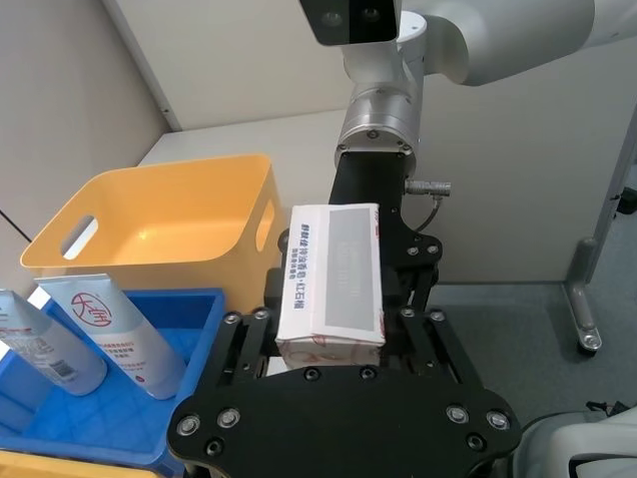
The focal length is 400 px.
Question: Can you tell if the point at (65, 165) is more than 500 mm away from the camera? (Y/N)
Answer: Y

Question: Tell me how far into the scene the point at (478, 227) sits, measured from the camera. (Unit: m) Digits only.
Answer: 1.059

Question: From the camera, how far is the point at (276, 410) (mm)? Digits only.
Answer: 108

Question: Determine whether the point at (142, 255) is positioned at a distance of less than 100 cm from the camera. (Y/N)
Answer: Y

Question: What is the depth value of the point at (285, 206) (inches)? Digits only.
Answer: 26.0

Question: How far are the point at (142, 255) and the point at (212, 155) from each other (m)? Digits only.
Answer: 0.309

